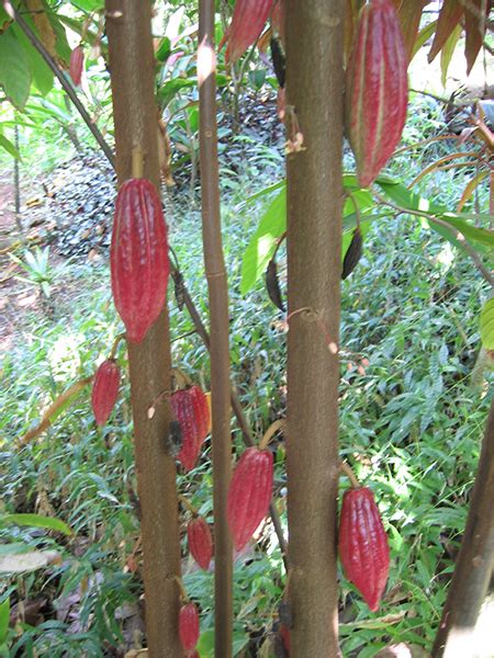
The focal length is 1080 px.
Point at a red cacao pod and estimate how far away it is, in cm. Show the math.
Location: (138, 257)
Edges: (138, 179), (139, 341)
Size in the image = sqrt((139 - 138)^2 + (341 - 179)^2) = 162 px
True size: about 17.5 cm
Depth = focal length * true size / size in the image = 1080 * 17.5 / 162 = 116.7 cm
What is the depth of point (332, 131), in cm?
113.9
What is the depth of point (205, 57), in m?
1.204
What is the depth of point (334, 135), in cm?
114.1
